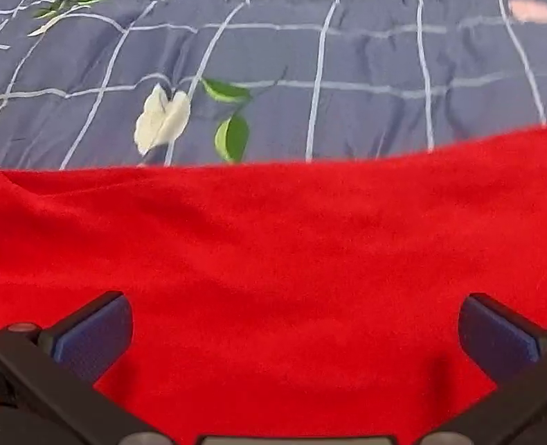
measured depth of the spot at pixel 60,310 ... 18.4 cm.
depth of the spot at pixel 541,269 ... 18.9 cm.
point-to-point distance the spot at pixel 420,339–the spot at pixel 541,269 ... 6.2 cm.
depth of the spot at pixel 124,414 ... 7.2 cm.
which nearer the spot at pixel 388,254 vs the spot at pixel 382,360 ... The spot at pixel 382,360.
camera depth of the spot at pixel 420,339 ... 17.6 cm.
d(the spot at pixel 161,331, the spot at pixel 124,414) ... 11.3 cm.
distance camera to the spot at pixel 161,331 ... 18.3 cm.
